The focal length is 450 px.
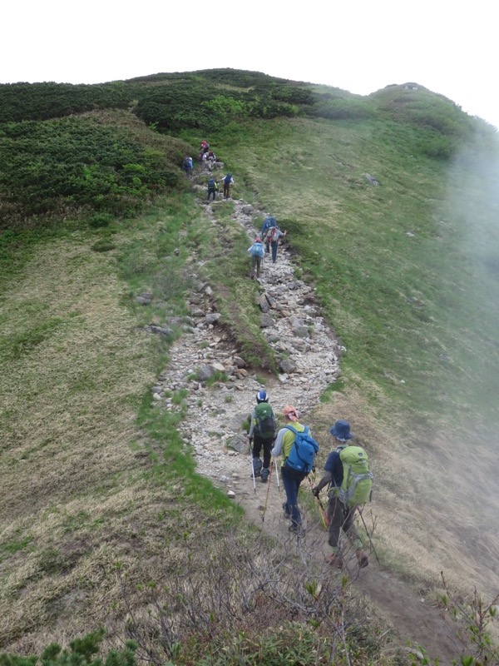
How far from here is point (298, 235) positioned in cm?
2609

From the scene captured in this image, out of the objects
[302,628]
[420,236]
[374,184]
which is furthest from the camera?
[374,184]

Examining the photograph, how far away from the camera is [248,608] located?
537 centimetres

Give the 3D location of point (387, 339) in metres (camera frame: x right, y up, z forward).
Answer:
(5.98, -0.27, 19.67)

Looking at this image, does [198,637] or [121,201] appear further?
[121,201]

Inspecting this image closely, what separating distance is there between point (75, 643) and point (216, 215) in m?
24.2

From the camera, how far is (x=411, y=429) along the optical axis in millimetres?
14875

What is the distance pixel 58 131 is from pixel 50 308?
69.1 ft

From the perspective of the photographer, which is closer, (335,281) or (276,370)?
(276,370)

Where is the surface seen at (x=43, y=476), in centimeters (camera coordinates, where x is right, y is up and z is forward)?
(-511, -356, 1126)

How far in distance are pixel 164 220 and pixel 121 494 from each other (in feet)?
60.6

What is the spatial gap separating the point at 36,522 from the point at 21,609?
2.49 metres

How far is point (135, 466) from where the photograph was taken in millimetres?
11203

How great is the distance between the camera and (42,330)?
17.3 meters

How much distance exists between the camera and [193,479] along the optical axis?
10539 mm

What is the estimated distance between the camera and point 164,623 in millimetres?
5211

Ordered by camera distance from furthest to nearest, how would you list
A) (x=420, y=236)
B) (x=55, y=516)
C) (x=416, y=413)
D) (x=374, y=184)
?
(x=374, y=184)
(x=420, y=236)
(x=416, y=413)
(x=55, y=516)

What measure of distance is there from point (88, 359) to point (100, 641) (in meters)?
11.2

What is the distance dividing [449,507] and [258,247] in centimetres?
1319

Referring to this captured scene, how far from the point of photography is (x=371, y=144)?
43.1 metres

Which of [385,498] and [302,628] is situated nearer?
[302,628]

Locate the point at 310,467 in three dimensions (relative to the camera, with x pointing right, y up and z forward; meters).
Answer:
(1.14, -2.51, 8.48)

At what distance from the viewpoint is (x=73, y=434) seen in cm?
1264
